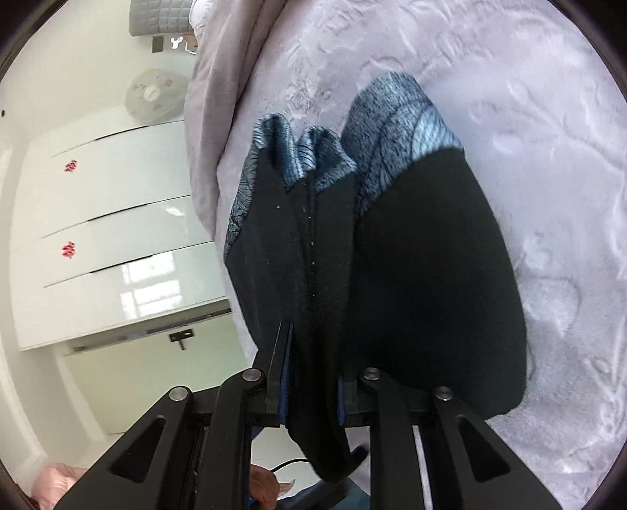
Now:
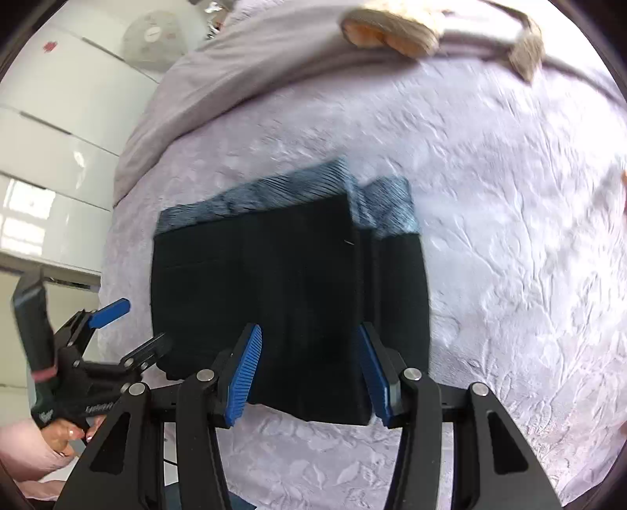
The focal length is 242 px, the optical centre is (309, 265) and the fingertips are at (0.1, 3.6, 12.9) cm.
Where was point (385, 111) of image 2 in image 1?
[332, 13]
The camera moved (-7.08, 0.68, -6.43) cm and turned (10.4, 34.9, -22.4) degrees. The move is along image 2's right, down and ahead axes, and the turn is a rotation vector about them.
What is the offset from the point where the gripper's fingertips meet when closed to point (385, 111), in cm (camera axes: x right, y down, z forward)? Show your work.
In image 1: (332, 13)
Lens distortion: too large to triangulate
Estimated depth: about 20.5 cm
Right of the camera: about 7.9 cm
Down from the camera: about -16.0 cm
From the fingertips = (right, down, depth) - fingertips = (7.9, -16.0, 20.5) - (0.1, 3.6, 12.9) = (7.8, -19.6, 7.6) cm
Between the fingers? no
